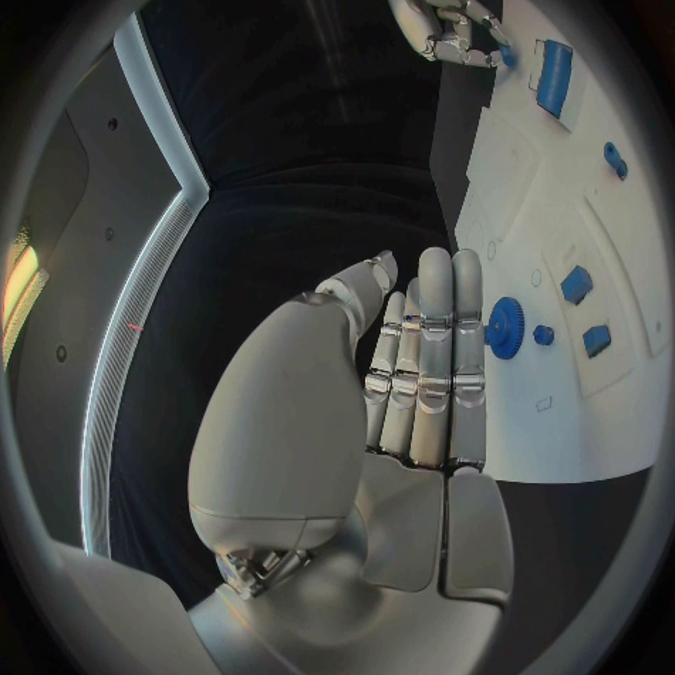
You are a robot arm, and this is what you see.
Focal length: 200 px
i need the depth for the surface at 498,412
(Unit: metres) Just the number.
0.189

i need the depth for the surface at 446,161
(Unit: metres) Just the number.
0.352

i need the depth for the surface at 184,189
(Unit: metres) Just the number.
1.025

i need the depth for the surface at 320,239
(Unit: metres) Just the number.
0.772

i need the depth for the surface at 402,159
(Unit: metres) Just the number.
0.843

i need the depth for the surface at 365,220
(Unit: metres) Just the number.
0.765

